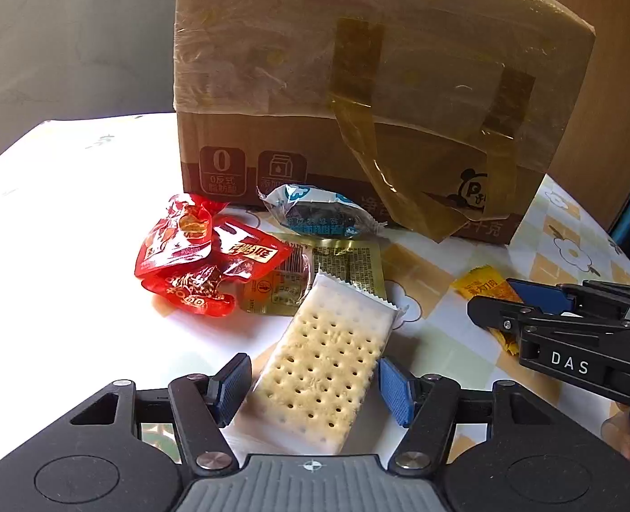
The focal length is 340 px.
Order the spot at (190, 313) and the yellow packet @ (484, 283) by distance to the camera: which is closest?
The spot at (190, 313).
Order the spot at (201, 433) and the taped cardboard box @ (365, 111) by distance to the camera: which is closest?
The spot at (201, 433).
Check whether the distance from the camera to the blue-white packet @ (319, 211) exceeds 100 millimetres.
Yep
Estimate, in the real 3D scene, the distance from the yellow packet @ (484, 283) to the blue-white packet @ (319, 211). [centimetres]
Roughly 12.6 centimetres.
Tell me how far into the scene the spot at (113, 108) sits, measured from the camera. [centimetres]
Looks like 95.3 centimetres.
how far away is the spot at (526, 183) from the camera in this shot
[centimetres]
The spot at (526, 183) sits about 23.4 centimetres away.
